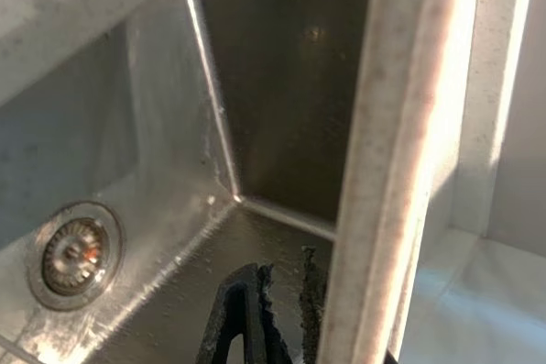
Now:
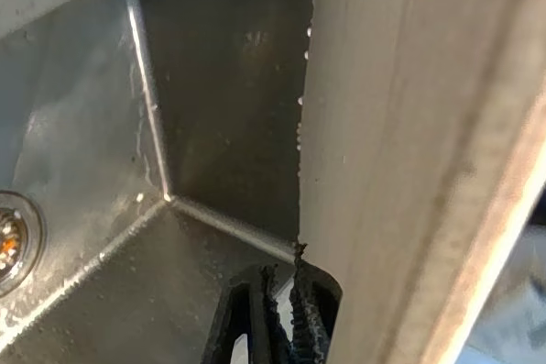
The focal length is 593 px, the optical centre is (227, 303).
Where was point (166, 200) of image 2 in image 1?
[236, 201]
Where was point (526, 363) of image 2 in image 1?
out of view
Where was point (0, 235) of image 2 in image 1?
[83, 244]
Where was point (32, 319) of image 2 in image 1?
[116, 324]
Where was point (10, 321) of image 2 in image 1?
[96, 327]
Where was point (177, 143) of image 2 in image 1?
[244, 144]
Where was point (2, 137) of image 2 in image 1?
[80, 150]
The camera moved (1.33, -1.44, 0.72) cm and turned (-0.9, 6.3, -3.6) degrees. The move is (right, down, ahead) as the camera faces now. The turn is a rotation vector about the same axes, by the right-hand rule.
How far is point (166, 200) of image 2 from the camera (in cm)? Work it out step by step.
Match in image 1: (236, 201)
Lens distortion: small
Without the rotation = (236, 201) rotated by (0.9, -6.3, 3.6) degrees = (177, 190)
Shift in x = 177 - 166 = 11 px
Pixels from centre = 177 - 227 = -50 px
Depth = (focal length * move right - pixels from centre * move ahead) / shift = (593 * 1.33 - (-50) * 0.72) / 11 = (788.69 - (-36)) / 11 = 824.69 / 11 = 75.0 cm
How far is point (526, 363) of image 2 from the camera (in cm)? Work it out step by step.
Match in image 1: out of view, so can't triangulate
Depth ~ 71.1 cm
